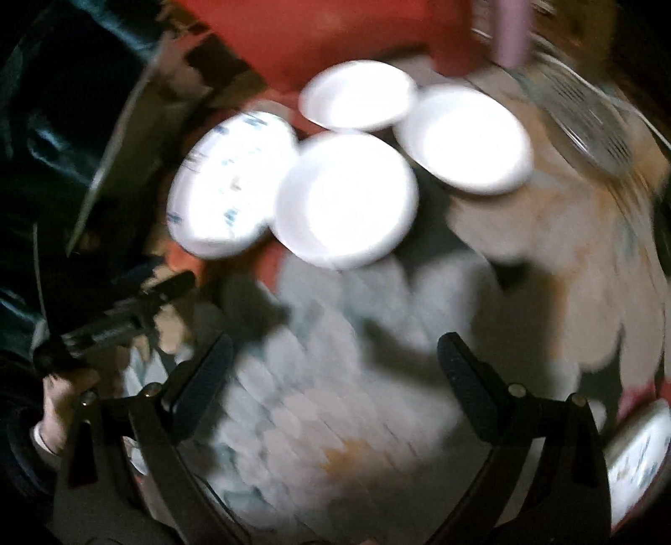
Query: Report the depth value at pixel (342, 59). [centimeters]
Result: It's about 24.8 centimeters away.
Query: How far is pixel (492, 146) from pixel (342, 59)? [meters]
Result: Close to 0.215 meters.
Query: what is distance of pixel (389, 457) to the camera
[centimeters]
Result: Close to 17.5 centimeters.
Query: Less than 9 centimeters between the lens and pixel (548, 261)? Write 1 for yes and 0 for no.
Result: 0
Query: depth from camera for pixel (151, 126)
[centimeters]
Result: 34.6 centimeters or so.
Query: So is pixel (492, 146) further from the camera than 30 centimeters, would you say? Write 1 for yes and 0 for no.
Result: 0
